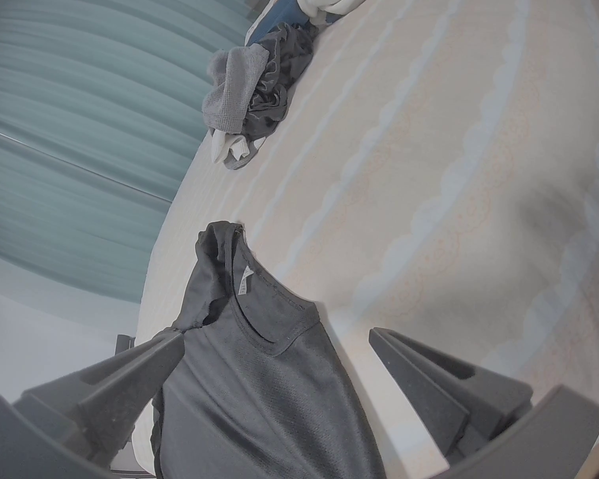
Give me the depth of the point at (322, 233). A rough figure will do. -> approx. 17 cm
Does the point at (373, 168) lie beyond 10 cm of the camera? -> yes
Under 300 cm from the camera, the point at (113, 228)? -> yes
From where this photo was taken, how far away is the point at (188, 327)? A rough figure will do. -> approx. 28 cm
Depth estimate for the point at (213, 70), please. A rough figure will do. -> approx. 26 cm
